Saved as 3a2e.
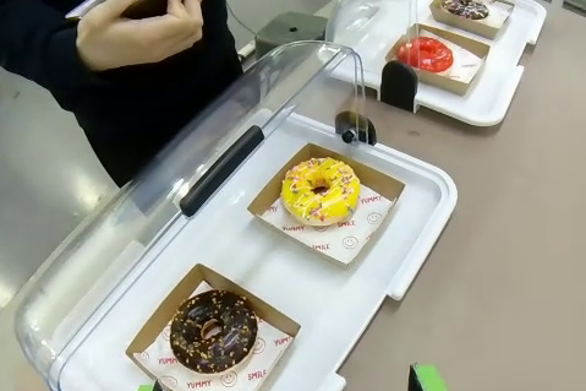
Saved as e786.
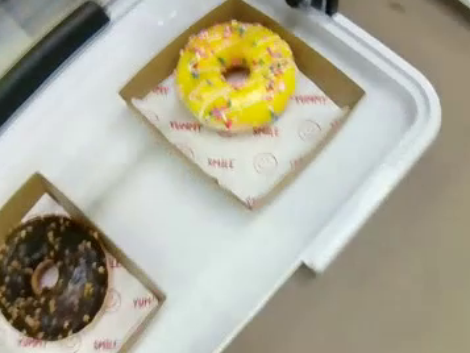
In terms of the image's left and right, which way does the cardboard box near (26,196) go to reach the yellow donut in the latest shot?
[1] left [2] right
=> [2]
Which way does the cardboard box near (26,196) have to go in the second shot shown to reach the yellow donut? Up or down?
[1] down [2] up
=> [2]
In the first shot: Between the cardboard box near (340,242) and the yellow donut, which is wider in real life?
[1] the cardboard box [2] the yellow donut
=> [1]
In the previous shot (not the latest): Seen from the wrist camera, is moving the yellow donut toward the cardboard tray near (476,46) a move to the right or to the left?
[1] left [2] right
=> [2]
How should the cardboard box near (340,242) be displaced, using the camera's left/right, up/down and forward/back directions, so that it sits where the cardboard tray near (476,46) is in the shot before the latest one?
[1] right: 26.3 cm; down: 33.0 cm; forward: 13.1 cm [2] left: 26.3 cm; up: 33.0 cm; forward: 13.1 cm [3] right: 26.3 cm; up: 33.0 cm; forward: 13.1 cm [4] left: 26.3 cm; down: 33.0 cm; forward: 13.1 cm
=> [3]
